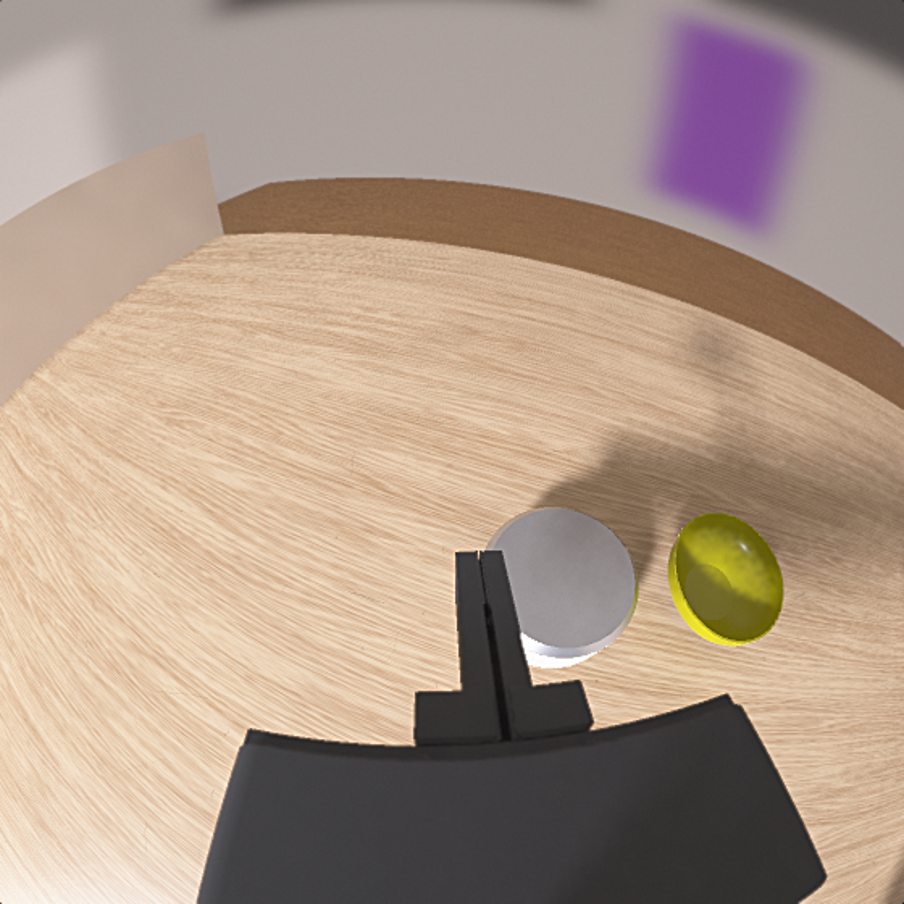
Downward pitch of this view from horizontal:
49°
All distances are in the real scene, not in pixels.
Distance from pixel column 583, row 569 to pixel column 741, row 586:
13cm
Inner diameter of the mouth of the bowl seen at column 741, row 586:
9cm
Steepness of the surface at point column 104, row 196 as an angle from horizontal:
90°
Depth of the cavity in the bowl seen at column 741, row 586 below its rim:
3cm
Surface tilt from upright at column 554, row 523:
90°
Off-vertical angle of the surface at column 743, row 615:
58°
